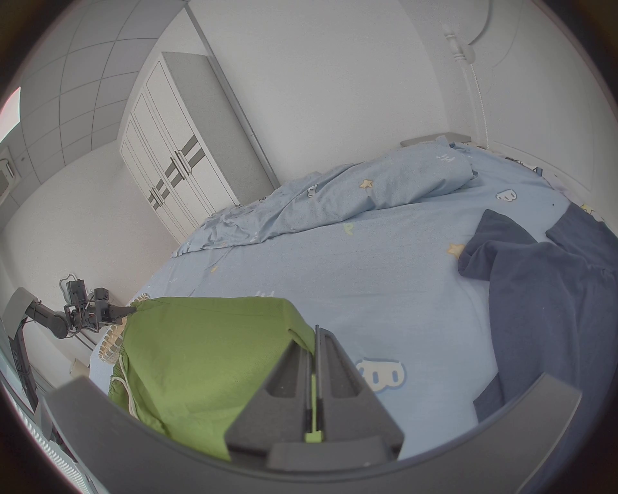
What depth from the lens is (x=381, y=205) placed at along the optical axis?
14.24 inches

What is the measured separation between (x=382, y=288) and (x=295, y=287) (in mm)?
144

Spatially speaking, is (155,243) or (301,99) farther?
(155,243)

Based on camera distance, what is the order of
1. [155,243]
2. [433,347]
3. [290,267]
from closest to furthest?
[433,347]
[290,267]
[155,243]

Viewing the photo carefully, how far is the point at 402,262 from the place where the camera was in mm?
231

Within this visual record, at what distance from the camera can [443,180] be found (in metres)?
0.286

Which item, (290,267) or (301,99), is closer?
(290,267)

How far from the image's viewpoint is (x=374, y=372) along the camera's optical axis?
0.137 meters

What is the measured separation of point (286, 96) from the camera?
3.419ft

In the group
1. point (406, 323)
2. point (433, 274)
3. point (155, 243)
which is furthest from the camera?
point (155, 243)

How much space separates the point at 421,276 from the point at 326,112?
4.497 feet

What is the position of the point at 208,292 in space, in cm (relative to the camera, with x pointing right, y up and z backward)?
(-26.5, -11.8, -39.6)

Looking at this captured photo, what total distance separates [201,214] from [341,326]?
1706 mm

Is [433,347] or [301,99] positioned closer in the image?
[433,347]

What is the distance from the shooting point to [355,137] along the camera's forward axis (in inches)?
43.68

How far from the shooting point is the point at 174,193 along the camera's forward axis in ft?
4.472

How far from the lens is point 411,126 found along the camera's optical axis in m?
0.916

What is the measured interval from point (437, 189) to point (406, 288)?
26.4cm

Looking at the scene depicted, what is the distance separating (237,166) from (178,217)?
1.041 meters

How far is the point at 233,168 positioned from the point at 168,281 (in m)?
0.958

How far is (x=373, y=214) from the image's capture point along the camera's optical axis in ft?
1.202

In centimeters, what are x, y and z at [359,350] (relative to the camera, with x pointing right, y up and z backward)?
(5.7, -11.3, -16.2)

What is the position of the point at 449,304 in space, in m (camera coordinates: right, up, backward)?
(0.163, -0.066, -0.151)
